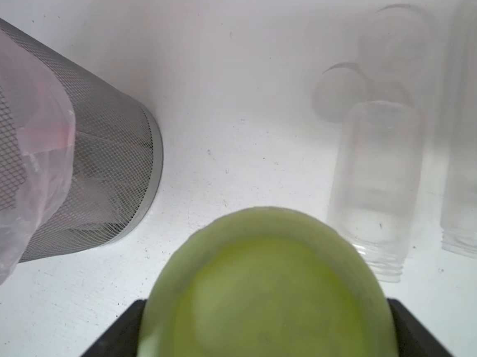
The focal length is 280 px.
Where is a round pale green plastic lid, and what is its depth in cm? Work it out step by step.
Pixel: (266, 322)
Endpoints: (145, 306), (388, 306)
Apparent size = 388 - 145 = 243 px
True size: about 7.5 cm
Distance = focal length * true size / apparent size = 280 * 7.5 / 243 = 8.6 cm
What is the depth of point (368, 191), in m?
0.261
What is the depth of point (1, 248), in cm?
16.5
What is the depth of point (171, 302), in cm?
8.7
